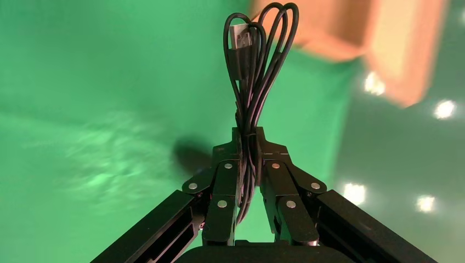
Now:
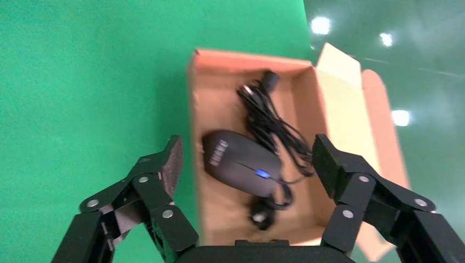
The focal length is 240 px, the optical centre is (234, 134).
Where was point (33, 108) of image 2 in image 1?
out of view
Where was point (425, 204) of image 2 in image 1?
on the gripper
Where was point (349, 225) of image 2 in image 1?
on the gripper
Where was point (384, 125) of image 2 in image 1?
[427, 21]
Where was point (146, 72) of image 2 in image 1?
out of view
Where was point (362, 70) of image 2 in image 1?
out of view
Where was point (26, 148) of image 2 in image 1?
out of view
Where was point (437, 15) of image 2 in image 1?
out of view
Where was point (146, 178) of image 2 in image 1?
on the gripper
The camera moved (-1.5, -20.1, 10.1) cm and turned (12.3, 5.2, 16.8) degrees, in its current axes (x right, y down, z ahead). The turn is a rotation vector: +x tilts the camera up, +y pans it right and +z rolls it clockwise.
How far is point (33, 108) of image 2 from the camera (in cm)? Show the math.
Match in image 1: out of view, so can't triangulate
Depth by eye ≈ 24.5 cm
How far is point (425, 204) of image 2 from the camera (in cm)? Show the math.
Match in image 1: it moves with the camera, so can't triangulate
Depth by eye ≈ 9.2 cm
